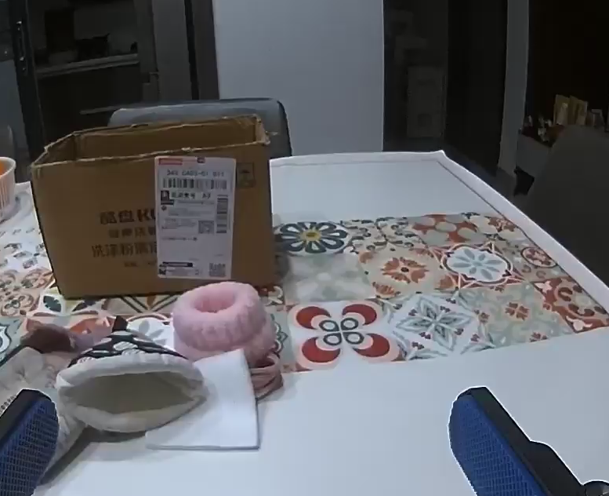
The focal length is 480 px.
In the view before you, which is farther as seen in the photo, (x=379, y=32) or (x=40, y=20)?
(x=40, y=20)

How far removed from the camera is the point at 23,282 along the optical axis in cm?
50.6

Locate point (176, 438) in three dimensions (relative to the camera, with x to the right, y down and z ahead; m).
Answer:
(-0.088, 0.134, 0.313)

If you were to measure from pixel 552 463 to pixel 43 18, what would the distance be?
4.159 metres

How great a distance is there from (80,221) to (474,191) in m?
0.589

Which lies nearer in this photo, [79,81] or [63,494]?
[63,494]

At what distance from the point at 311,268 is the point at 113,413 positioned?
284 millimetres

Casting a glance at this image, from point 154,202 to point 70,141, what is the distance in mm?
183

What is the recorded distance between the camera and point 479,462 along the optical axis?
9.6 cm

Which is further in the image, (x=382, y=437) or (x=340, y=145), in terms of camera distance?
(x=340, y=145)

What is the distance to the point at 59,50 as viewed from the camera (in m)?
3.297

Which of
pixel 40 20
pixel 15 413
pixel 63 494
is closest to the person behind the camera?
pixel 15 413

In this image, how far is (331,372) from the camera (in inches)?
15.15

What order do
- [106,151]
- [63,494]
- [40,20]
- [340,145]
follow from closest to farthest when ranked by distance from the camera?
[63,494] → [106,151] → [340,145] → [40,20]

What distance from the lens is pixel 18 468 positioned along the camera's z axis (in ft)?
0.264

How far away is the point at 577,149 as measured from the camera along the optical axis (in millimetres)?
661

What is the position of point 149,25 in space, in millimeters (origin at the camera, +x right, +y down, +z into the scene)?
(-587, -874, 1678)

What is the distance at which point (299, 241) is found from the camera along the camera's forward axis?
593 mm

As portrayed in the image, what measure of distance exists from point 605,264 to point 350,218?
0.357 m

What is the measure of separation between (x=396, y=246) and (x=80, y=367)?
0.402 metres

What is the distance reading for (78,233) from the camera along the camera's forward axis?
43.8cm

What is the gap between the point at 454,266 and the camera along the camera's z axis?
1.762 feet

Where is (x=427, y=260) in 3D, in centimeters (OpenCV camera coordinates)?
(14.3, 1.4, 55.0)
